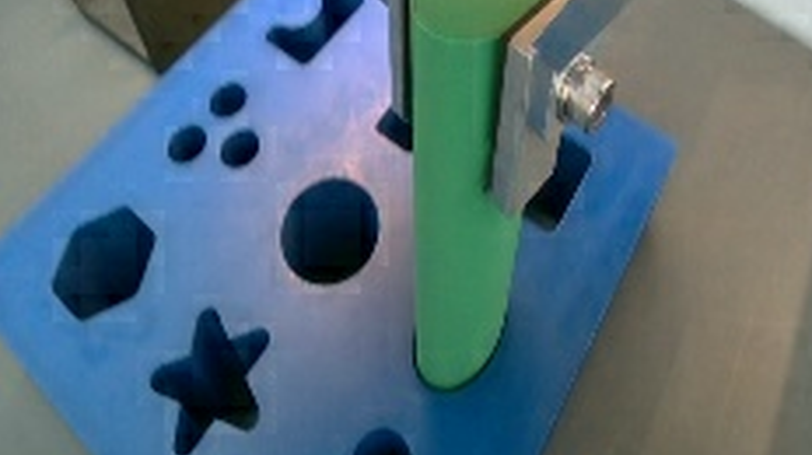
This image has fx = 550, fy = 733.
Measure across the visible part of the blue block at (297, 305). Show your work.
Actual size ~ 23.1 cm
Edge pixels: (71, 171), (540, 450)
Apparent size = sqrt((540 - 71)**2 + (450 - 171)**2) = 546 px
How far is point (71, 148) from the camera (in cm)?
32.6
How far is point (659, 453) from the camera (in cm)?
24.7
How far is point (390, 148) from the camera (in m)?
0.259
